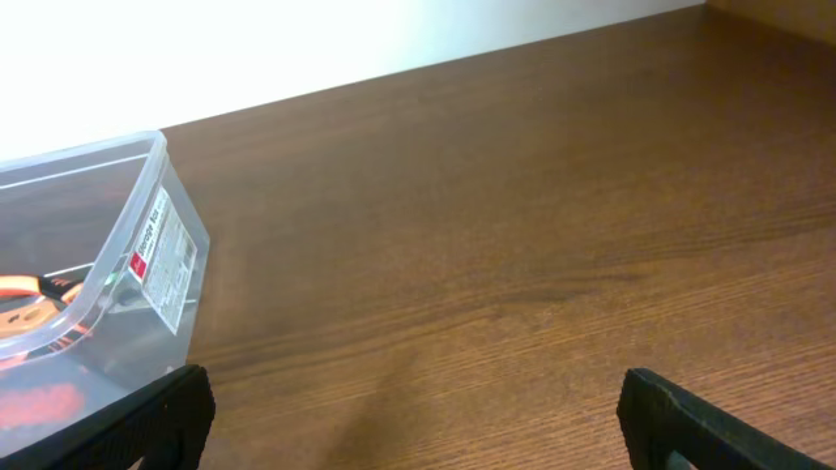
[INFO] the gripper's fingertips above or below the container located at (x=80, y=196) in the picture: Below
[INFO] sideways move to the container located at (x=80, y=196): Left 269 mm
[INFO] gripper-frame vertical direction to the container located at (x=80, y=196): Down
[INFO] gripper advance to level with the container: 245 mm
